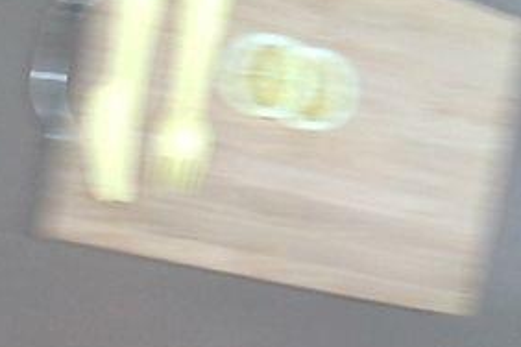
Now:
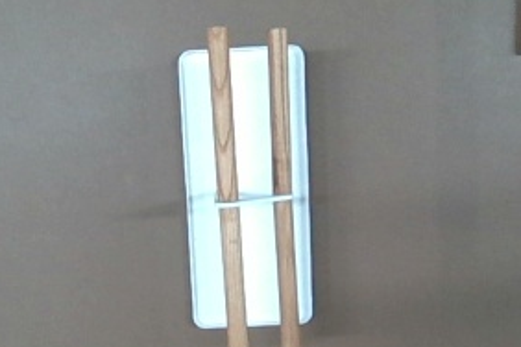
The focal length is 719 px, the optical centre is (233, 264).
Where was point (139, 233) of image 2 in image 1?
out of view
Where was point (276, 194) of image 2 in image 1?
out of view
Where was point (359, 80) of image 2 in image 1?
out of view
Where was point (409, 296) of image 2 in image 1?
out of view
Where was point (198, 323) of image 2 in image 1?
out of view
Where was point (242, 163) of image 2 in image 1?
out of view
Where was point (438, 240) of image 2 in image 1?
out of view
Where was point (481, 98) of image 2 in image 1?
out of view
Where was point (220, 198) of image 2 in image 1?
out of view
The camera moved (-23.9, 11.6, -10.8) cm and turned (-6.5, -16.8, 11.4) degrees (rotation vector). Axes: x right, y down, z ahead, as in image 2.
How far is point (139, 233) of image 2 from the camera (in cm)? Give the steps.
Match in image 1: out of view, so can't triangulate
Depth by eye ~ 63.2 cm
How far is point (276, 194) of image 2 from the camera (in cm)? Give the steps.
Match in image 1: out of view, so can't triangulate
Depth by eye ~ 53.3 cm
